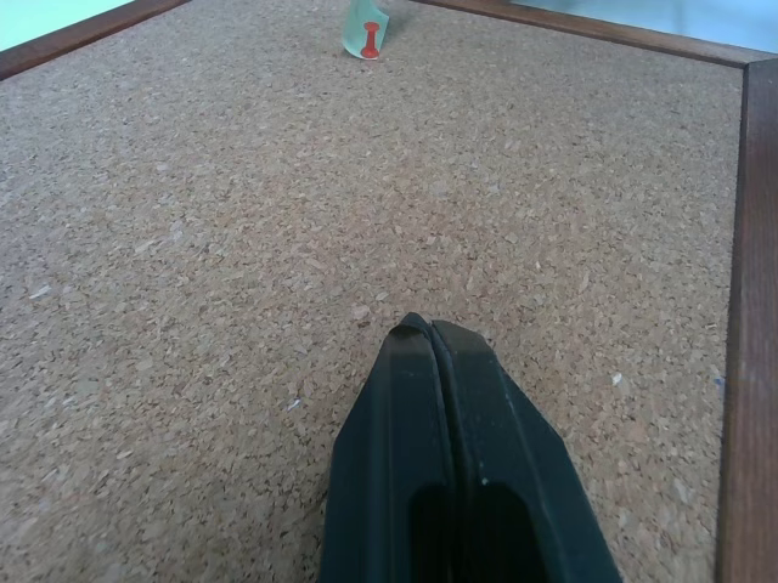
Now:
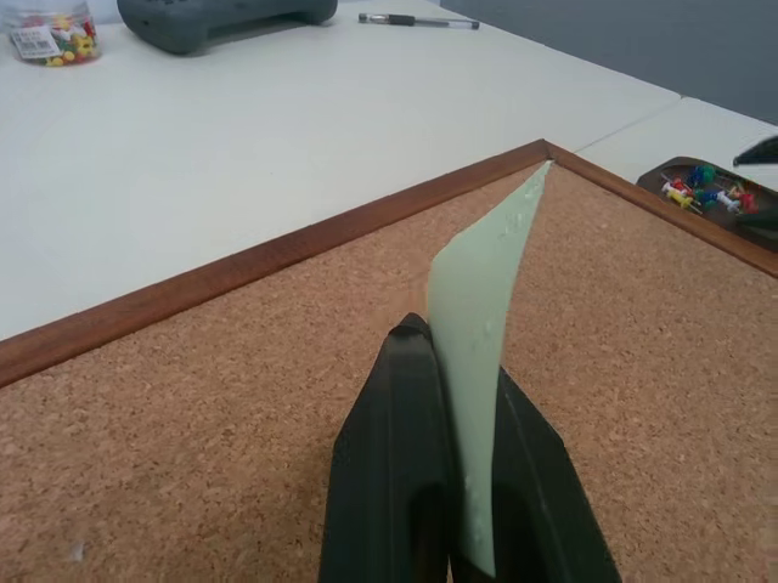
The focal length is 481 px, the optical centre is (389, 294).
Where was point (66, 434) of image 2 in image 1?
out of view
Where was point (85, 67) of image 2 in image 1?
out of view
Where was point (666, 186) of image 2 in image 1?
out of view
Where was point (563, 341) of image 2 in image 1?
[257, 99]
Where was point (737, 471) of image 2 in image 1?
[419, 149]
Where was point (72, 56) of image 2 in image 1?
out of view
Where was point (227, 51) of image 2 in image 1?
out of view
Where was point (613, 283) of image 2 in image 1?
[317, 48]
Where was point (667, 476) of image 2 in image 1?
[352, 168]
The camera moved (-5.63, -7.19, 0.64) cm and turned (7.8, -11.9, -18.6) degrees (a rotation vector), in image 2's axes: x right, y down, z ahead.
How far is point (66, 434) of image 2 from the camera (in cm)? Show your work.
In image 1: out of view, so can't triangulate
Depth by eye ≈ 13.5 cm
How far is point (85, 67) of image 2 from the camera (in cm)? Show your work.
In image 1: out of view, so can't triangulate
Depth by eye ≈ 36.9 cm
